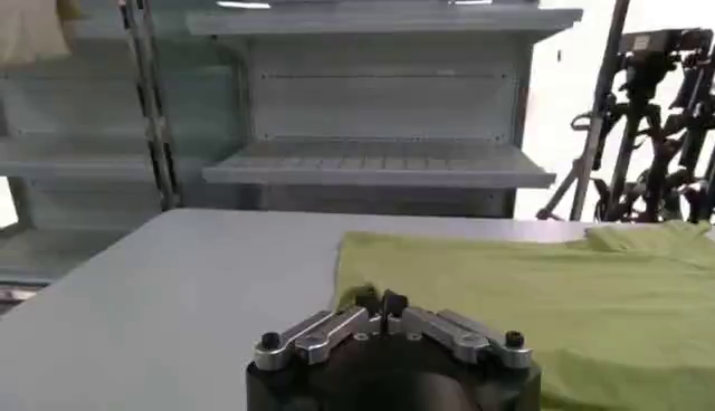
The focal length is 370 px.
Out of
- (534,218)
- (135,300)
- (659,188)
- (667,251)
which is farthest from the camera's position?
(534,218)

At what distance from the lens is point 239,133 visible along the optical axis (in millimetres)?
1250

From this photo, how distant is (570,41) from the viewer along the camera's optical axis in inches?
45.80

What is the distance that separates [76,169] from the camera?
1027 millimetres

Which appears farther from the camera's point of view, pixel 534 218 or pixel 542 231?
pixel 534 218

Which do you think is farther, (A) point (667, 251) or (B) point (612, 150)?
(B) point (612, 150)

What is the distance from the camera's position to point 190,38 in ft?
3.038

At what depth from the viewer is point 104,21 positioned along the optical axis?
2.793 feet

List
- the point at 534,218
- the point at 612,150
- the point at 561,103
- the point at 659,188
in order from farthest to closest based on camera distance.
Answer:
the point at 534,218 → the point at 561,103 → the point at 612,150 → the point at 659,188

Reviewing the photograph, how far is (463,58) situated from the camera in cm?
114.8

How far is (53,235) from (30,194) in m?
0.195

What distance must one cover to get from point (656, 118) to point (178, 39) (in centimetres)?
120.1

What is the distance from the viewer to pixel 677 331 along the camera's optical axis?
0.952 feet

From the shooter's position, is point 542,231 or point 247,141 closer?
point 542,231

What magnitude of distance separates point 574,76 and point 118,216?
1.718 meters

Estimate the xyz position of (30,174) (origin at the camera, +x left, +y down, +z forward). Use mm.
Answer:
(940, -101, 1048)

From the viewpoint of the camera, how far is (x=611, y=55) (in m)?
0.706

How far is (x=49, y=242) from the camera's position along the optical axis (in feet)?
4.416

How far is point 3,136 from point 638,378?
76.02 inches

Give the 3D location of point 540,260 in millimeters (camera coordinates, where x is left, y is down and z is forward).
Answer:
(-194, 54, 393)

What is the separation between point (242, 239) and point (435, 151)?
789 mm

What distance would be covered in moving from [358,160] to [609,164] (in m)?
0.738

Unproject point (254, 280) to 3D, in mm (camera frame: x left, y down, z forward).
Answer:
(103, 69, 362)
